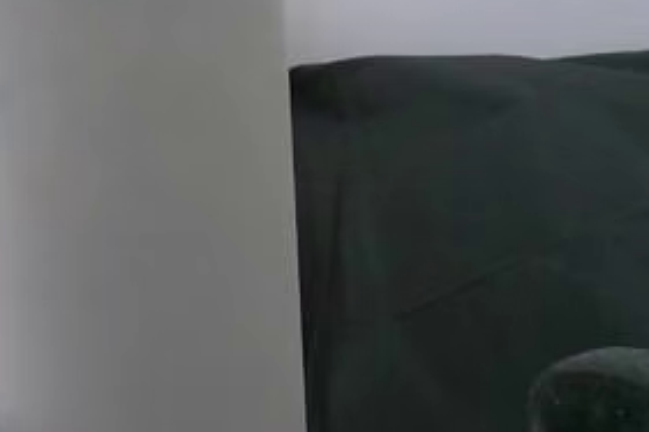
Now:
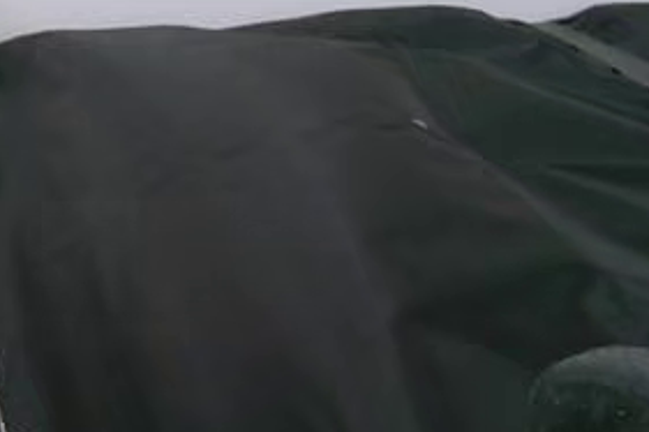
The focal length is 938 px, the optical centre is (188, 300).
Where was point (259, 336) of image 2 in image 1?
hidden
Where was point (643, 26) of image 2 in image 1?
out of view
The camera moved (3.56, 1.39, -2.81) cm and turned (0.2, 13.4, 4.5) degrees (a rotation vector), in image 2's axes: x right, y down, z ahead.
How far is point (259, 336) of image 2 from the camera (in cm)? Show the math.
Match in image 1: hidden, so can't triangulate
Depth ≈ 32.1 cm
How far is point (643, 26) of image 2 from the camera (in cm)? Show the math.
Match in image 1: out of view, so can't triangulate
Depth ≈ 52.6 cm
